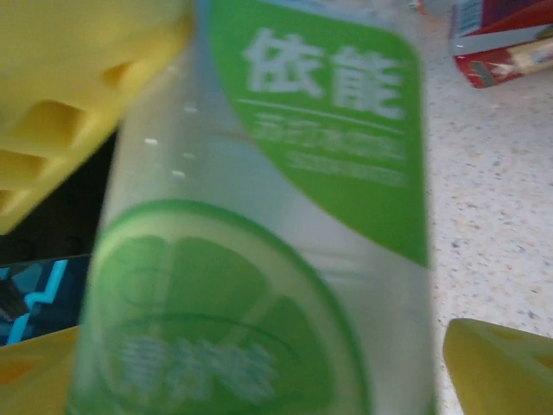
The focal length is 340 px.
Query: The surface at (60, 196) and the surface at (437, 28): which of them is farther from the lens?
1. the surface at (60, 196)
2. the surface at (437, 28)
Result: 2.
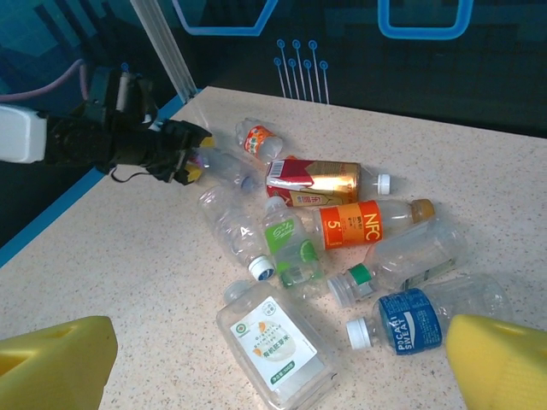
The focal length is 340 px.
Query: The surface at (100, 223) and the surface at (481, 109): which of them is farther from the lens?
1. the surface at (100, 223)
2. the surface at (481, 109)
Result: 1.
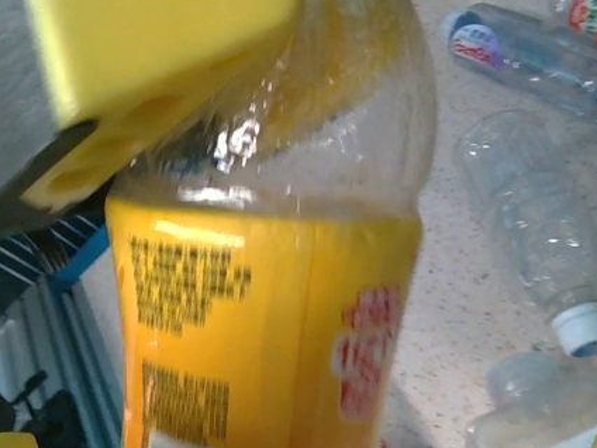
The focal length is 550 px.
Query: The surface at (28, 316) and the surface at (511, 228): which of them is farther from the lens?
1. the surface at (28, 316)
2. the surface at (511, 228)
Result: 1.
